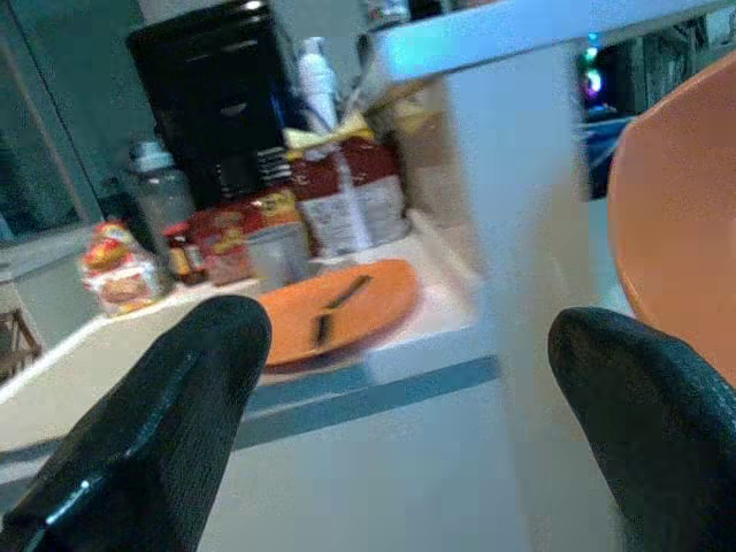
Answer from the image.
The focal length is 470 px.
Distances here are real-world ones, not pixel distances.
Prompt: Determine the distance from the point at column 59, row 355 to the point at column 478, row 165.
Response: 60.9 centimetres.

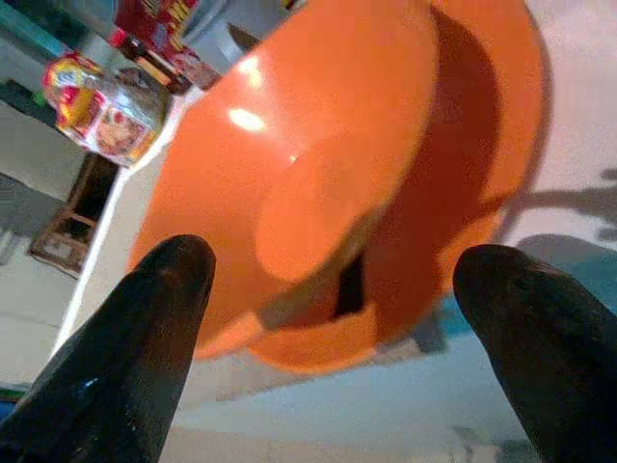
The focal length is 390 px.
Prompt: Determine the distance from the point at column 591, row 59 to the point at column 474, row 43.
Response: 4.1 centimetres.

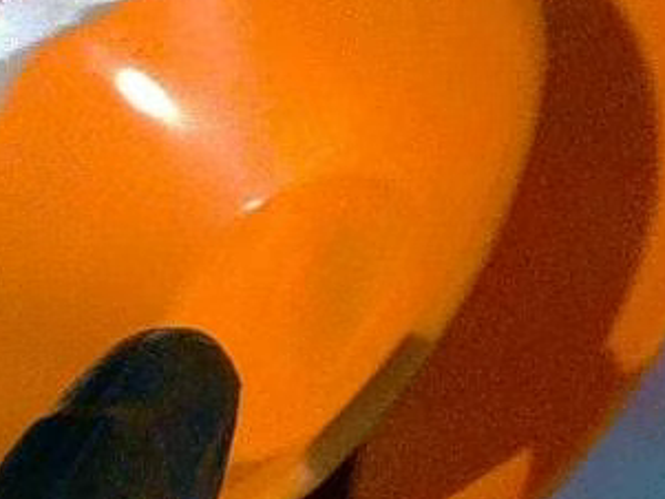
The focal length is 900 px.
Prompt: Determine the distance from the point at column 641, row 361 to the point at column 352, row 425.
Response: 5.7 centimetres.

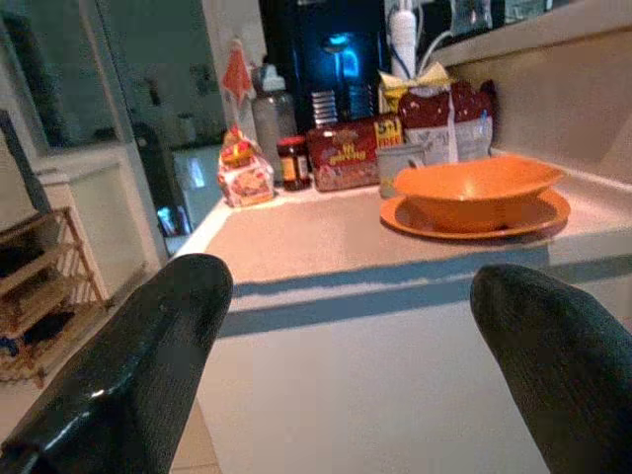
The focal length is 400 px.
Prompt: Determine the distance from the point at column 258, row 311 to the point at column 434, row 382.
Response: 24.4 centimetres.

